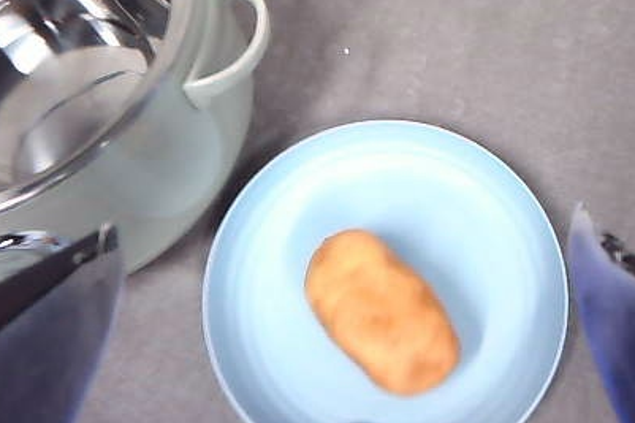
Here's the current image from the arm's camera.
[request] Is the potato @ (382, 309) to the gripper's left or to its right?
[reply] right
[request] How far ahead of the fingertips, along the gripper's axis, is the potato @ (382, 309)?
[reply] 0.178 m
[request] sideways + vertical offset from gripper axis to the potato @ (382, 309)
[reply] 0.017 m to the right and 0.149 m down
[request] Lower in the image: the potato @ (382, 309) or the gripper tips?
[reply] the potato @ (382, 309)
